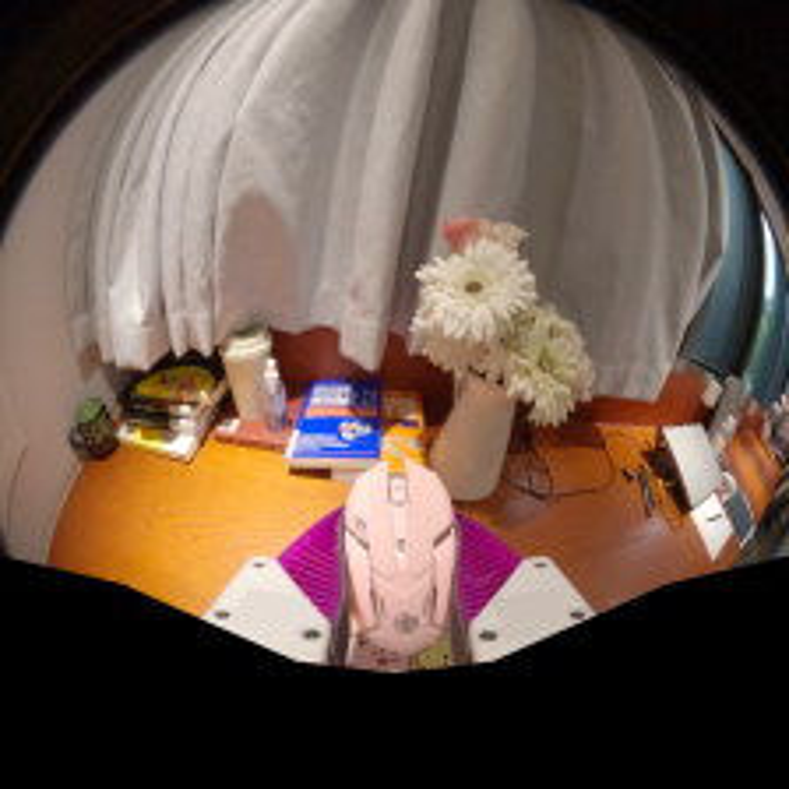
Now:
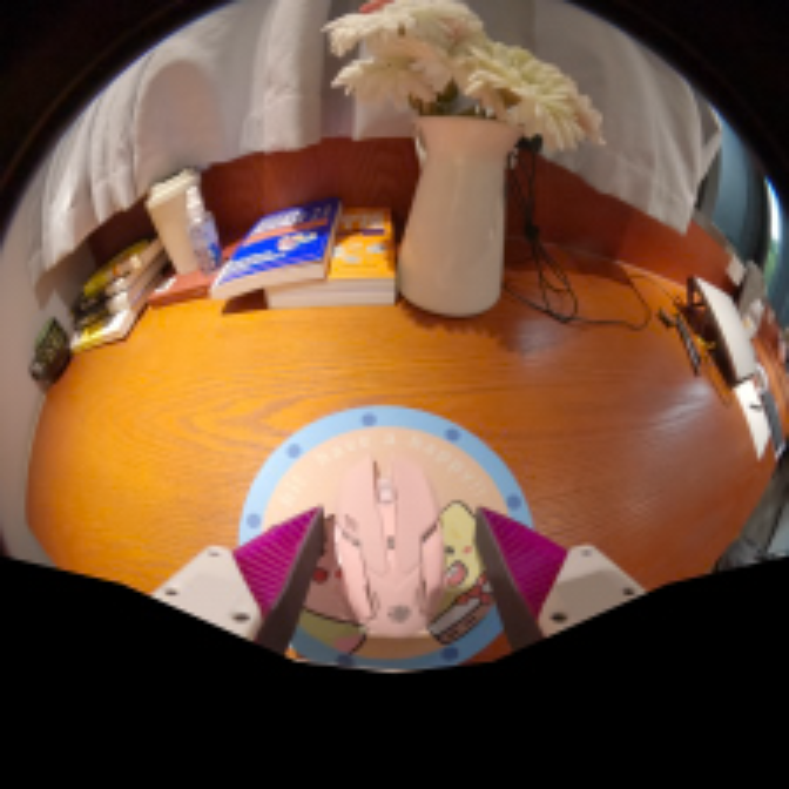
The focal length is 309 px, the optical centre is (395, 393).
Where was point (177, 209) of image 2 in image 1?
[254, 371]
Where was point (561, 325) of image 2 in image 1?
[539, 501]
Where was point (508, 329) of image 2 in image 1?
[501, 509]
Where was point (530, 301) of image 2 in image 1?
[518, 483]
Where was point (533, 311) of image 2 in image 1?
[519, 492]
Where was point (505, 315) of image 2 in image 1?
[499, 498]
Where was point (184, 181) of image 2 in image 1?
[261, 346]
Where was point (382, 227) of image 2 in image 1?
[416, 418]
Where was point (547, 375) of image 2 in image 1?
[524, 542]
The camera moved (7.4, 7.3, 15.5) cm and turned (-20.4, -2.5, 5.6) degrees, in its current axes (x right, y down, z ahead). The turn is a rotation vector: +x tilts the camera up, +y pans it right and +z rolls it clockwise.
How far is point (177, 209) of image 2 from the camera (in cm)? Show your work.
Match in image 1: (254, 371)
Lens distortion: too large to triangulate
Depth ≈ 27.2 cm
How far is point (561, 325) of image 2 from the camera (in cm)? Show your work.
Match in image 1: (539, 501)
Lens distortion: too large to triangulate
Depth ≈ 33.5 cm
